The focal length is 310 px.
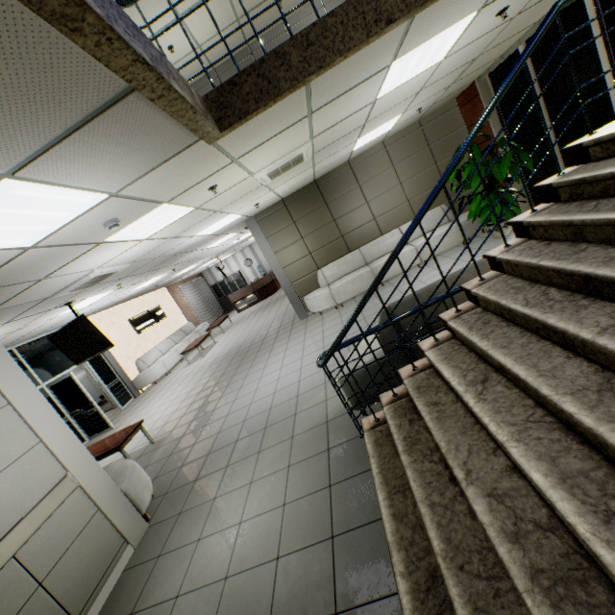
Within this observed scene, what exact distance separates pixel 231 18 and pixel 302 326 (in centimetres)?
710

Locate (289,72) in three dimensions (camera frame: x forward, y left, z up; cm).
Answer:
(243, 14, 185)

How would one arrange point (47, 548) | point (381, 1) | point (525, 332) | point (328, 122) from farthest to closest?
point (328, 122)
point (47, 548)
point (381, 1)
point (525, 332)

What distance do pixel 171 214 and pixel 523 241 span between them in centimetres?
421

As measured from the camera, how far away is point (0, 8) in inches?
40.7

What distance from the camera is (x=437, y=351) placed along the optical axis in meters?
2.75

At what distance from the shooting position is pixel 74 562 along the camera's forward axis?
9.70ft

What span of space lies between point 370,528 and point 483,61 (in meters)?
7.37

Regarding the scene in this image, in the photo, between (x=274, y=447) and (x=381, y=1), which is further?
(x=274, y=447)

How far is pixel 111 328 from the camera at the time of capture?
11.5 m

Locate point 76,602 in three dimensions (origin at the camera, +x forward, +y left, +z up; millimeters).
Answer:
(2828, 2126, -2718)

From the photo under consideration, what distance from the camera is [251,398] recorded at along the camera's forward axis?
5.78 meters

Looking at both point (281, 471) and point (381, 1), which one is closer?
point (381, 1)

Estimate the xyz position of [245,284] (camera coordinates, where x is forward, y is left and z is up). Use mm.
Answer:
(20766, 4186, 1525)

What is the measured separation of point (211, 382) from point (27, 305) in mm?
4182

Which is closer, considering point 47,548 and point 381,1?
point 381,1

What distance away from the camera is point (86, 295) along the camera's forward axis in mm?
6766

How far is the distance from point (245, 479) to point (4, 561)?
6.82 feet

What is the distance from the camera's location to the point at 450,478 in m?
2.00

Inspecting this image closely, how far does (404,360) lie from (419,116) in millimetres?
6822

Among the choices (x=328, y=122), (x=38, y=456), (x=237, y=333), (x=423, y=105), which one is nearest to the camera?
(x=38, y=456)

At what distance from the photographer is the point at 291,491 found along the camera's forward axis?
310 cm

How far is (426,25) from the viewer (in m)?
2.87
